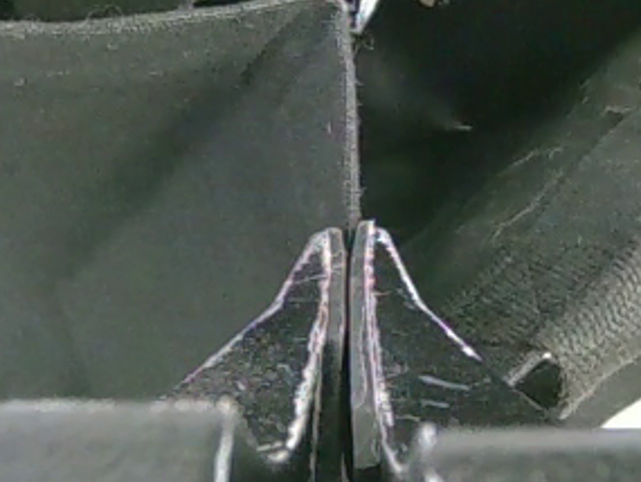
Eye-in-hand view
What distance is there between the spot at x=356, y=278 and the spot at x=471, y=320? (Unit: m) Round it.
0.12m

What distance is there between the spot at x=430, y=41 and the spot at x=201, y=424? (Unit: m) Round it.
0.32m

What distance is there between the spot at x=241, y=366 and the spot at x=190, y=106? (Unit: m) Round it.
0.10m

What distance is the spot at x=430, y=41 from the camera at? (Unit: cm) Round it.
34cm

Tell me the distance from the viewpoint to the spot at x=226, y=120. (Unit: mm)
185mm

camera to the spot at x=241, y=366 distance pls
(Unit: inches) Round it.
4in

